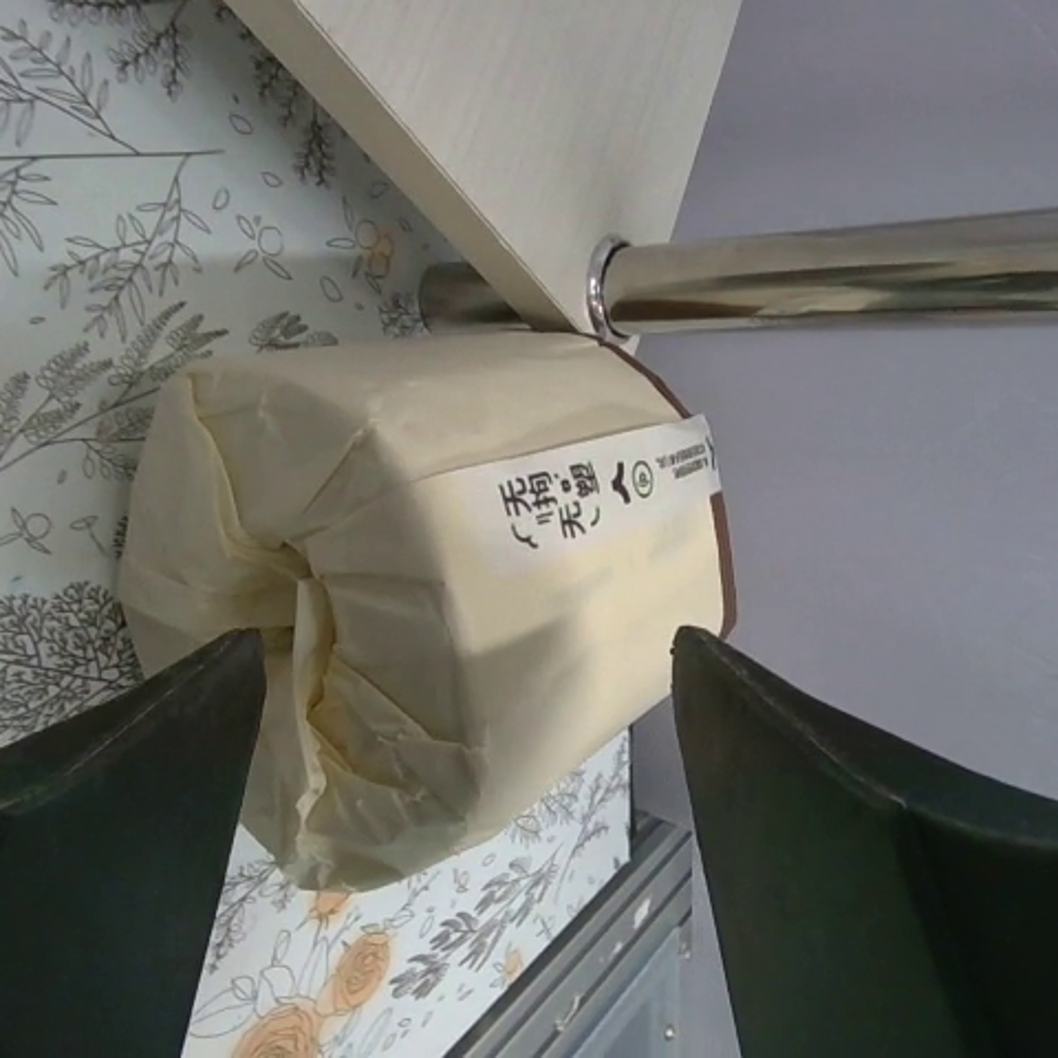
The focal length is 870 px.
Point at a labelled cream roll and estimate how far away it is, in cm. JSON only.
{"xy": [463, 534], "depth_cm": 14.7}
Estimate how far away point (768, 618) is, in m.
0.43
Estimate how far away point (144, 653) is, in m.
0.21
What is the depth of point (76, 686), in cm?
20.6
